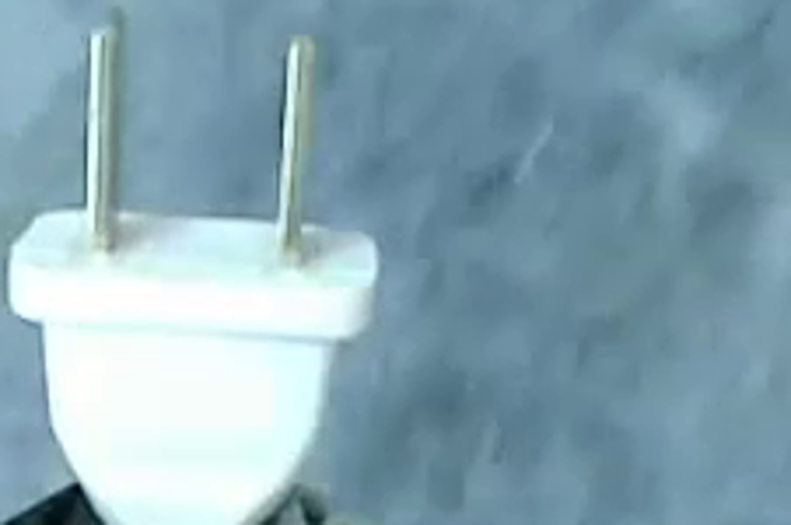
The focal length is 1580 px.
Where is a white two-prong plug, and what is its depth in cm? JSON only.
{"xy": [197, 330], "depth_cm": 11.6}
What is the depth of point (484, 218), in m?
0.154
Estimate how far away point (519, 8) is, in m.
0.145
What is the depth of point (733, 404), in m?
0.160
